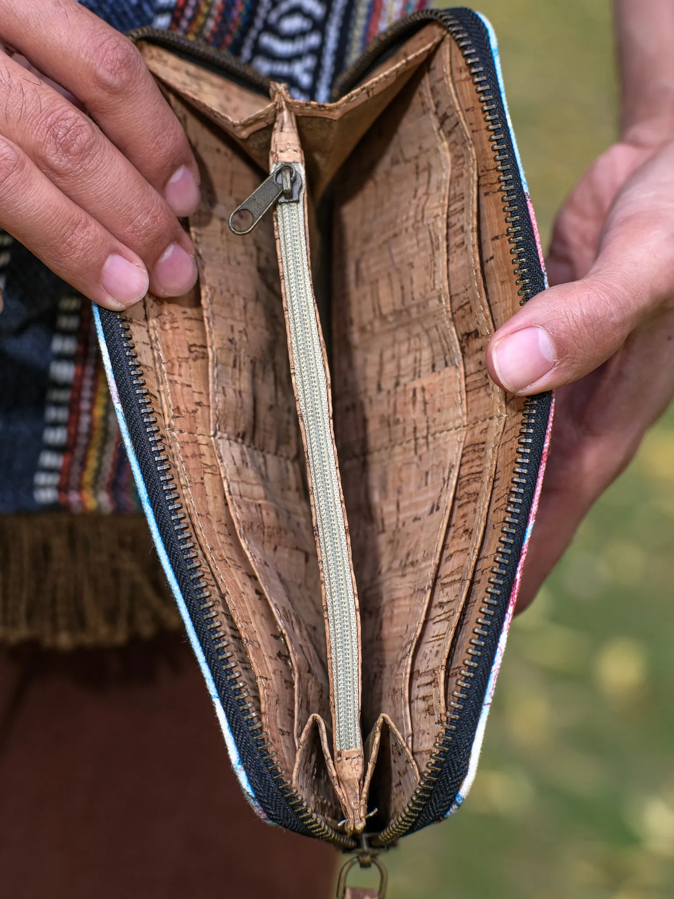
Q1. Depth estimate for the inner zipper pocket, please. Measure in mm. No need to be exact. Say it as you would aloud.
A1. Two hundred eighty-four millimetres

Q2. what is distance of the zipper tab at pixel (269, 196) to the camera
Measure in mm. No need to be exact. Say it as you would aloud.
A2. Two hundred ninety-four millimetres

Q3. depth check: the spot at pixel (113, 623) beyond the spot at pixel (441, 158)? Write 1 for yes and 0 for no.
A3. 1

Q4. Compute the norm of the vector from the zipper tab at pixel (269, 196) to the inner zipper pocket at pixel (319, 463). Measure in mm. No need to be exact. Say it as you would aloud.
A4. Sixty-three millimetres

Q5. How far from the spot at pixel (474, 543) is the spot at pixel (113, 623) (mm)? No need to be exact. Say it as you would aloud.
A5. One hundred thirty-five millimetres

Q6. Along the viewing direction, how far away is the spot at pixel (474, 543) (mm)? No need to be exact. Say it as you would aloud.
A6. Two hundred eighty-five millimetres

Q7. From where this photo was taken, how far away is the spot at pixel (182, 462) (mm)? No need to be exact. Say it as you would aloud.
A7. Two hundred eighty-nine millimetres

